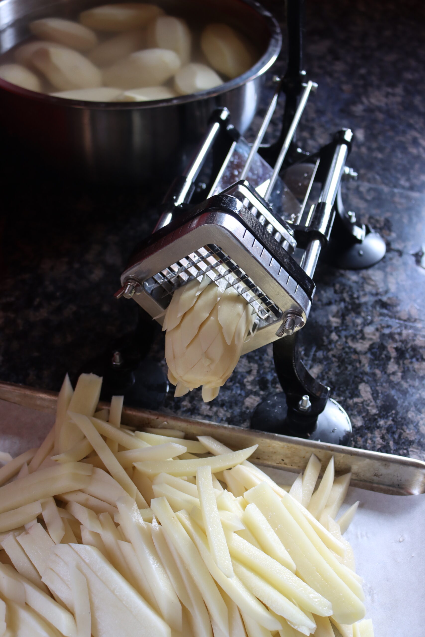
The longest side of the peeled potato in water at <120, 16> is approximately 8.2 centimeters.
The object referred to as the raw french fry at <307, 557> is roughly 10.9 centimeters long.
